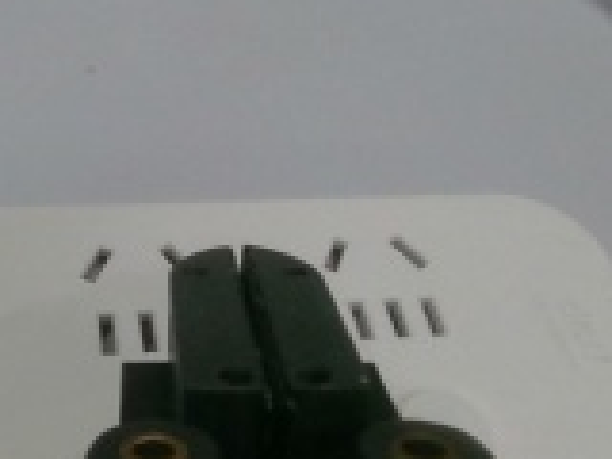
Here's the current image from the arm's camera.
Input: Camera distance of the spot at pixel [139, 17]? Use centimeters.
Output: About 24 centimeters from the camera.
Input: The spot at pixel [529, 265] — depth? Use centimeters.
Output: The spot at pixel [529, 265] sits about 16 centimeters away.
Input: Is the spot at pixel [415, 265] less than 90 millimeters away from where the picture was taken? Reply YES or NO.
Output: NO
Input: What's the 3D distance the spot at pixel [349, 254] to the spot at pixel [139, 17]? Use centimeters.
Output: approx 12 centimeters
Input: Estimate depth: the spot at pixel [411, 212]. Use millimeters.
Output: 160 millimeters, roughly.
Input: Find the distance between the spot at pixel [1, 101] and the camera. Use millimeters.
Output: About 202 millimeters from the camera.
